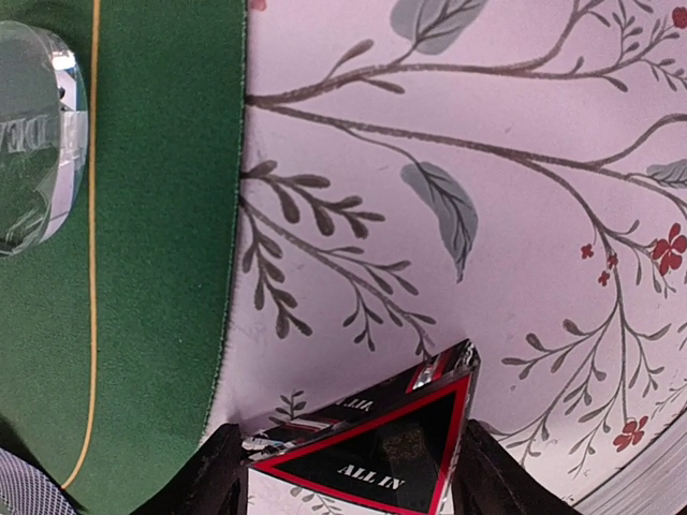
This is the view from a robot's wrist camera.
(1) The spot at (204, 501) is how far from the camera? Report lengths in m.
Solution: About 0.065 m from the camera.
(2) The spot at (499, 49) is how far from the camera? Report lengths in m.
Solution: About 0.063 m from the camera.
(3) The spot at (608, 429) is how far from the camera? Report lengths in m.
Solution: About 0.097 m from the camera.
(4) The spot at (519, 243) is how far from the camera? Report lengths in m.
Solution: About 0.076 m from the camera.
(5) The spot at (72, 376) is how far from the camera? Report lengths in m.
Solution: About 0.086 m from the camera.
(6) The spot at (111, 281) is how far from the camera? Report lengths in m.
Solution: About 0.076 m from the camera.
